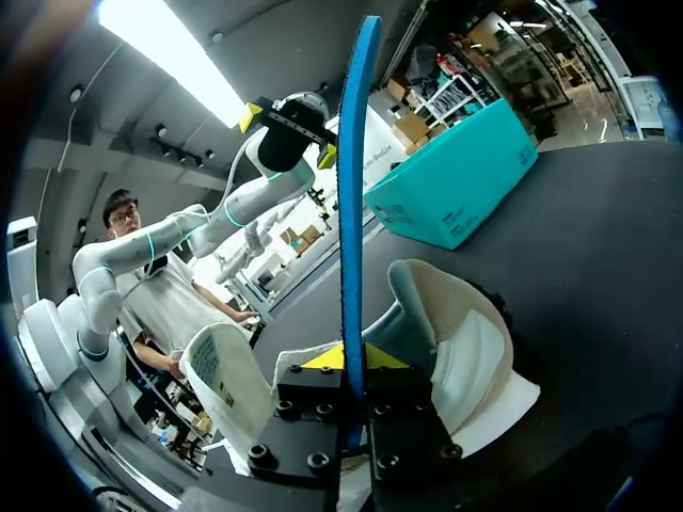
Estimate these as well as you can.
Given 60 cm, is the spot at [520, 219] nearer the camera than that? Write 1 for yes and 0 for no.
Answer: 1
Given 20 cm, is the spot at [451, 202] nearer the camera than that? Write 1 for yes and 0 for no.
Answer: 0
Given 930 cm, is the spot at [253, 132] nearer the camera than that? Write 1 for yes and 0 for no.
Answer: 1
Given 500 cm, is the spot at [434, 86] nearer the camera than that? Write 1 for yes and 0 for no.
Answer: 1
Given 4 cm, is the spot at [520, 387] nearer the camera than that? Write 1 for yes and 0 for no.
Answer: 0
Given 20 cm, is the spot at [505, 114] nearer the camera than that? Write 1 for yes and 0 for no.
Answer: 0
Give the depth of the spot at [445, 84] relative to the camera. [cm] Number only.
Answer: 229.4
